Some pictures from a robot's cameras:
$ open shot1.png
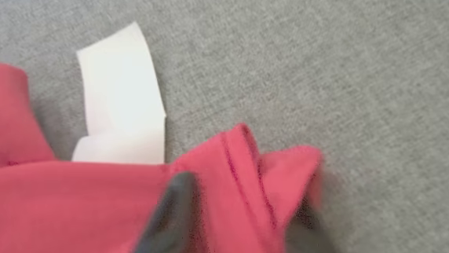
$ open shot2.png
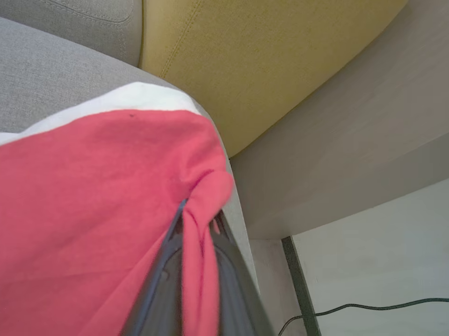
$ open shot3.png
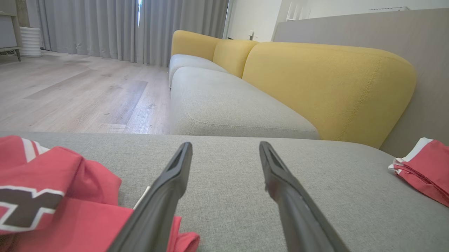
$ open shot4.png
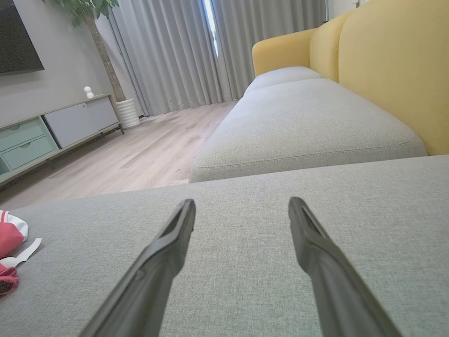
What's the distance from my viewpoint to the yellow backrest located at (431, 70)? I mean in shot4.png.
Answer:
approx. 0.467 m
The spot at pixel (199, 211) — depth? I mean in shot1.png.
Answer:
approx. 0.092 m
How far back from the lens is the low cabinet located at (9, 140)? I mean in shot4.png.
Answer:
approx. 1.801 m
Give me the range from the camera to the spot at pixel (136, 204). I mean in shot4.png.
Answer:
approx. 0.367 m
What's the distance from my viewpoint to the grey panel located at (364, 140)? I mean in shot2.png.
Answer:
approx. 0.419 m
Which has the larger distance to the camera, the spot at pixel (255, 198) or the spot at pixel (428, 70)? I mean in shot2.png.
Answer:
the spot at pixel (255, 198)
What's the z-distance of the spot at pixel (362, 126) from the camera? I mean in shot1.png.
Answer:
approx. 0.105 m
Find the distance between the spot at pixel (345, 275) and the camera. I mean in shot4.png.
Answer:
approx. 0.062 m
